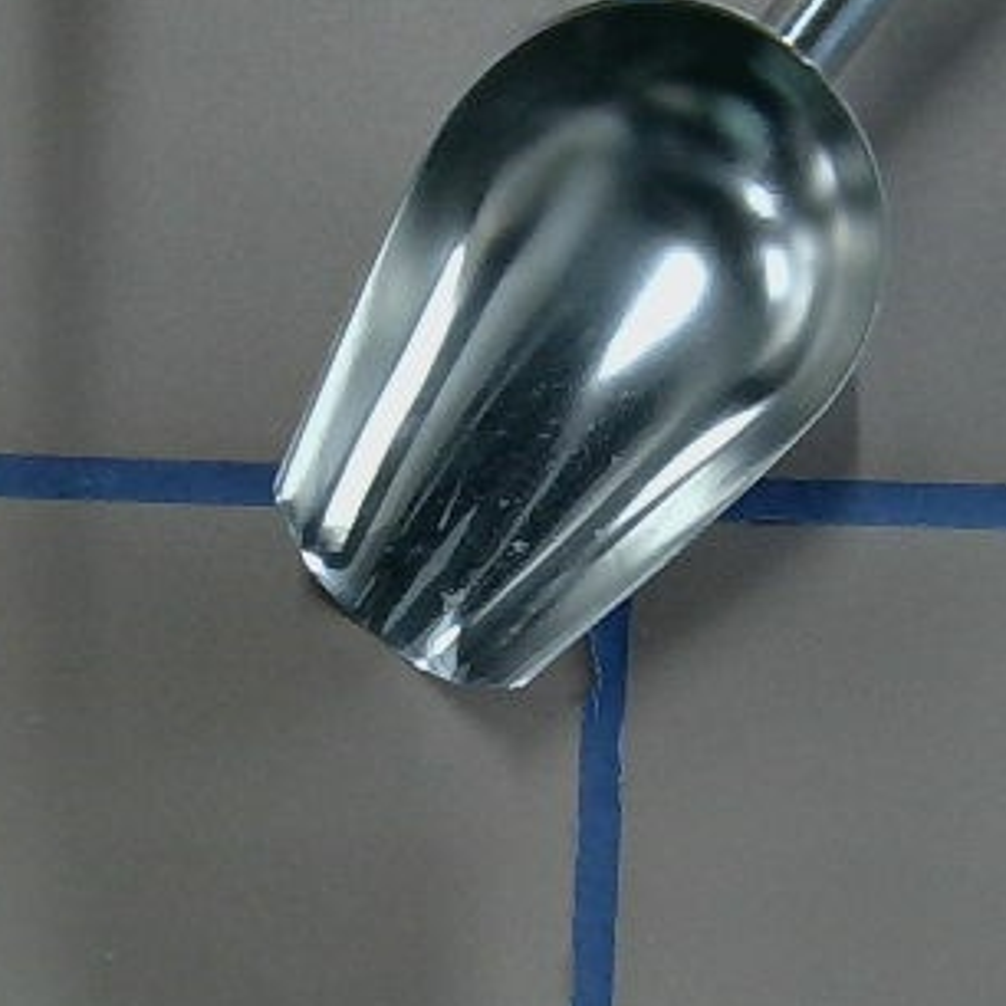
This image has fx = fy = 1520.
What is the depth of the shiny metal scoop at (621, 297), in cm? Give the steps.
True size ≈ 14.8 cm
Edge pixels: (435, 671), (758, 24)
Size in pixels = √((758 − 435)² + (671 − 24)²) = 723 px
Distance from the camera = focal length × true size / size in pixels = 1520 × 14.8 / 723 = 31.1 cm
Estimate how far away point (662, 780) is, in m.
0.346
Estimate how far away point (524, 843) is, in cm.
34.9
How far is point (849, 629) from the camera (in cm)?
34.3
